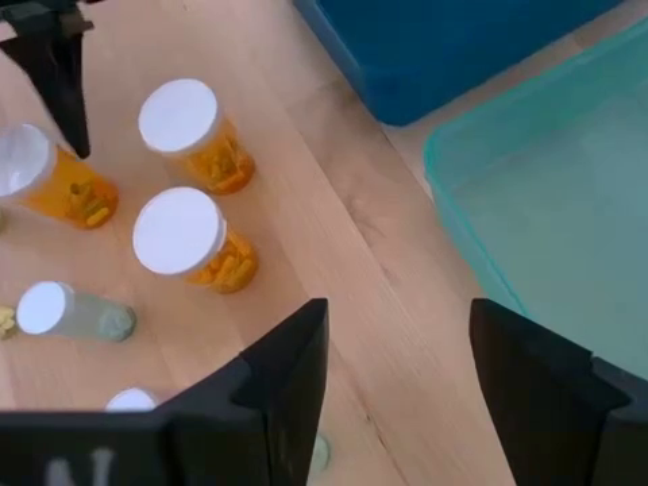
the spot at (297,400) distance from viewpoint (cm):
7.5
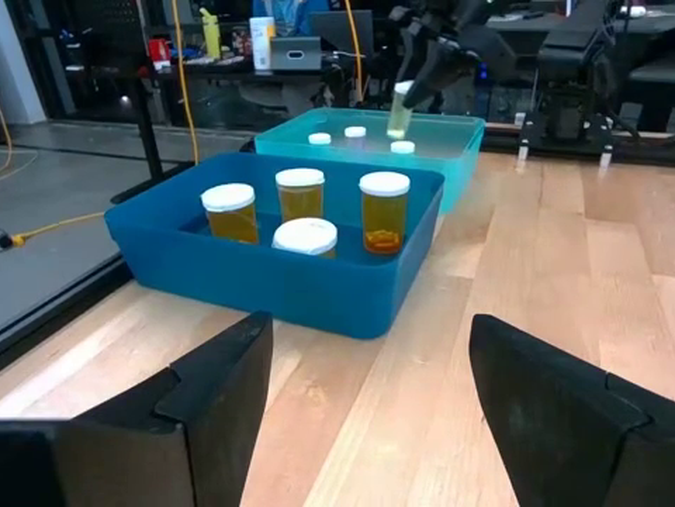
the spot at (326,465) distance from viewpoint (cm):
24.2
